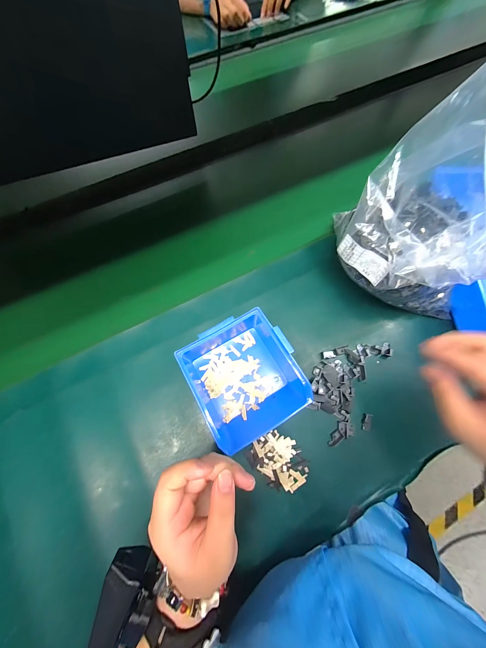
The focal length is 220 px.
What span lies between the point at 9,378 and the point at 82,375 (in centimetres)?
10.5

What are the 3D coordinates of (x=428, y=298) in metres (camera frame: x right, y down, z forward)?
(0.264, -0.036, 0.315)

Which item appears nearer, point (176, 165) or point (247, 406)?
point (247, 406)

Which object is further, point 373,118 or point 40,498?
point 373,118

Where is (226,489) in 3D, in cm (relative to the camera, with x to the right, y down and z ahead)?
(-1.3, 12.9, 17.3)

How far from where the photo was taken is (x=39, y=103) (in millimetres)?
343

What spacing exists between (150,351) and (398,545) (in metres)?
0.406

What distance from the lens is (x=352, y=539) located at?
27.3cm

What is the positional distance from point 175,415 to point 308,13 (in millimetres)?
1286

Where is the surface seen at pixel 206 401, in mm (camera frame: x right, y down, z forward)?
(-49, 106, 303)

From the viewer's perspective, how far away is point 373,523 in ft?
0.946

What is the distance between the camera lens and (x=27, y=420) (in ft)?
0.982

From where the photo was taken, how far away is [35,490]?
0.279m

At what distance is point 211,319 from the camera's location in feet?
1.138

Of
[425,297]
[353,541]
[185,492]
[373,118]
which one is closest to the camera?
[185,492]

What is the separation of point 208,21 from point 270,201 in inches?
30.13

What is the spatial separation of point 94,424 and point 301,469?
27.9cm

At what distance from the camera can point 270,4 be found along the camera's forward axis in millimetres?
665

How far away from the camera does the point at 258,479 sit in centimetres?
28.2

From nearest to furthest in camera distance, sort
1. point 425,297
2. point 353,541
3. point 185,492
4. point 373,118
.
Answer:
point 185,492
point 353,541
point 425,297
point 373,118

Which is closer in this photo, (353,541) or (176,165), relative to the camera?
(353,541)

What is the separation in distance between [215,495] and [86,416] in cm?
23.2

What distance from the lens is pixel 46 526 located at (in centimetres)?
26.9
